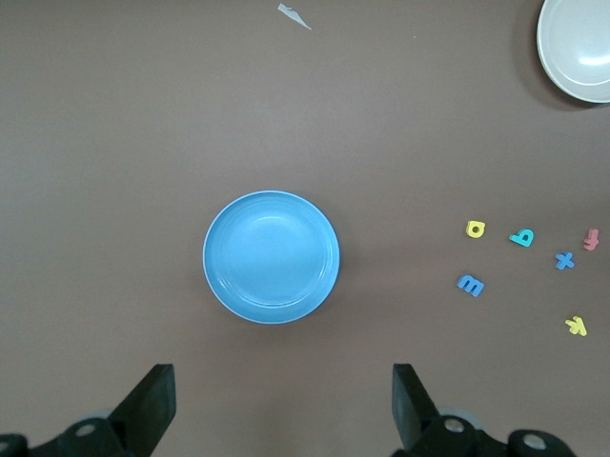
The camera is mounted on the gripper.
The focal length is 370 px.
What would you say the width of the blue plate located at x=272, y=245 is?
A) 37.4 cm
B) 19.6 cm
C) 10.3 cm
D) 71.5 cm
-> B) 19.6 cm
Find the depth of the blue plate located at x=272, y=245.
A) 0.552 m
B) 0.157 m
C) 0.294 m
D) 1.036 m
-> A) 0.552 m
